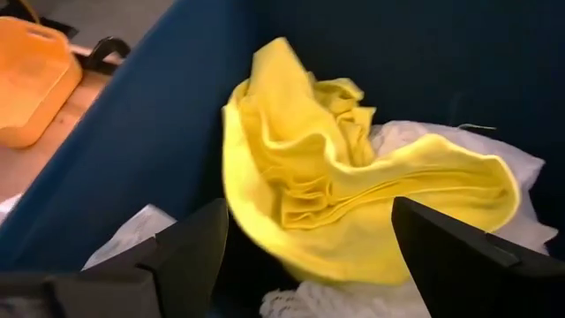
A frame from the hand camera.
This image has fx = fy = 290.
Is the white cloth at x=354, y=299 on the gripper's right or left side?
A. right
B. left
A. right
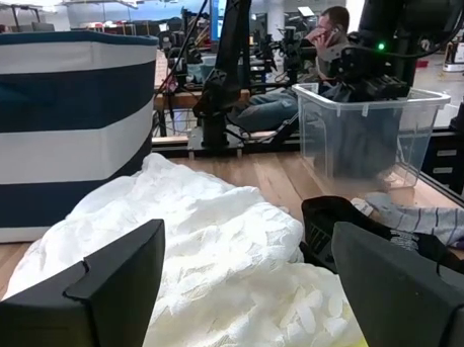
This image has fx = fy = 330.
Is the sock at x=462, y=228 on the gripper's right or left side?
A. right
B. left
A. right
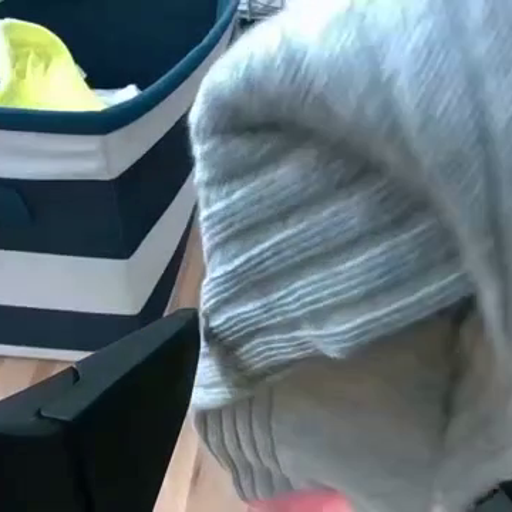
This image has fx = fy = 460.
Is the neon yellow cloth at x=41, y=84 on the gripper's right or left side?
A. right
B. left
B. left
